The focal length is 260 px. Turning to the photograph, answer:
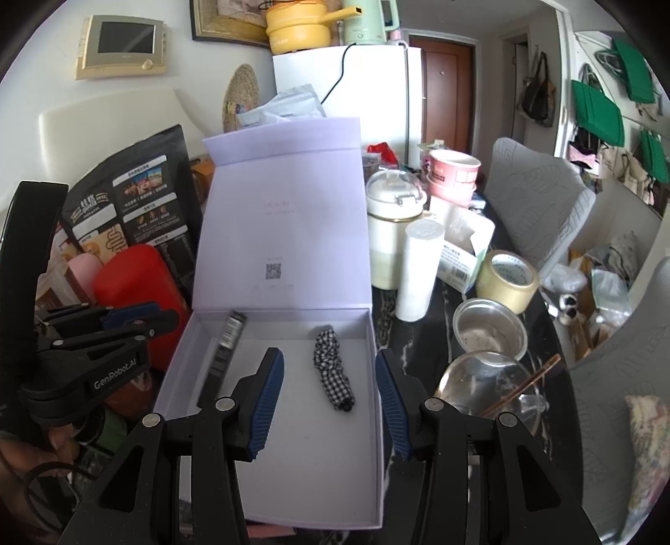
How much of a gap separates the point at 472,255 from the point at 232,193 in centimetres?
34.2

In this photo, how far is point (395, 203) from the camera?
0.920ft

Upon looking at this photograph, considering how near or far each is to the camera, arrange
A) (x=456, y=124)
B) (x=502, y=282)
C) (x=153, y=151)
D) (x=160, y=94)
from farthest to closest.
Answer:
(x=456, y=124)
(x=160, y=94)
(x=502, y=282)
(x=153, y=151)

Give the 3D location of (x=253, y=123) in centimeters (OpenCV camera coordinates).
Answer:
(-15.9, -34.0, 44.8)

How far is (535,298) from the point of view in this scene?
1.100 feet

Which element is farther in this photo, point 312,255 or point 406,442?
point 312,255

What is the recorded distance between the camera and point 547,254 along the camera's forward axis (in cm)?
35.2

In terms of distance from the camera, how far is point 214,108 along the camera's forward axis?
53.5 centimetres

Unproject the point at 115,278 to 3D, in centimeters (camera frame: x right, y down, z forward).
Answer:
(-23.2, -0.8, 20.9)

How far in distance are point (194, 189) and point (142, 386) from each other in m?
0.259

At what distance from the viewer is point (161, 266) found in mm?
246

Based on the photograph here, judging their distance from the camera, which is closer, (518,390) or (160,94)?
(518,390)

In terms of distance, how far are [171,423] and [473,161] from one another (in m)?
0.455

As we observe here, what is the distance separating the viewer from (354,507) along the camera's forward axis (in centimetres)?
17.0

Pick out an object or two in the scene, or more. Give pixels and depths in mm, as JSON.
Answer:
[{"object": "black-and-white checked cloth roll", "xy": [332, 377], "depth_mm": 252}]

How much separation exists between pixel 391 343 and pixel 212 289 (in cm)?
23.0

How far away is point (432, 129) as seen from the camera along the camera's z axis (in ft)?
9.325

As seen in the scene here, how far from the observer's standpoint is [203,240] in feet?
1.020
